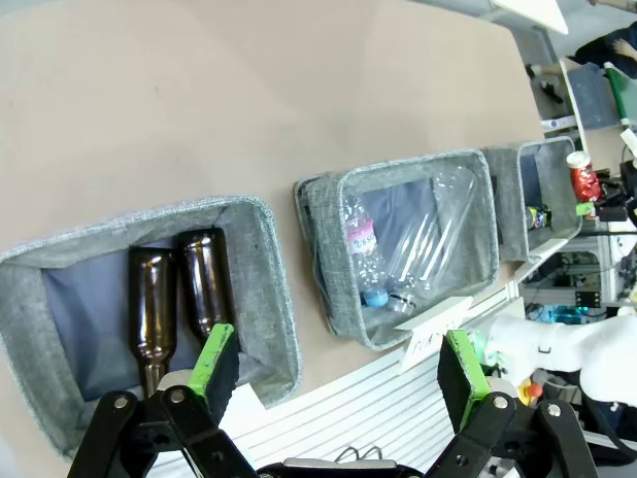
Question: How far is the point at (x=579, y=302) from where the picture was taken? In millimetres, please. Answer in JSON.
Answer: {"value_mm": 1672}

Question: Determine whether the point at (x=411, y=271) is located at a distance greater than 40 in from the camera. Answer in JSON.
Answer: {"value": false}

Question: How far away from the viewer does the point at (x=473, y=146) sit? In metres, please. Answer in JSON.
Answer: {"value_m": 0.670}

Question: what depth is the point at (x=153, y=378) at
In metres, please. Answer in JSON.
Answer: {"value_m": 0.354}

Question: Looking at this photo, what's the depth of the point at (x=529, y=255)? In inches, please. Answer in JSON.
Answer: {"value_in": 24.1}

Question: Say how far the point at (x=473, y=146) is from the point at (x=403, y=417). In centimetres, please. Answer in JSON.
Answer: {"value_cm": 58.4}

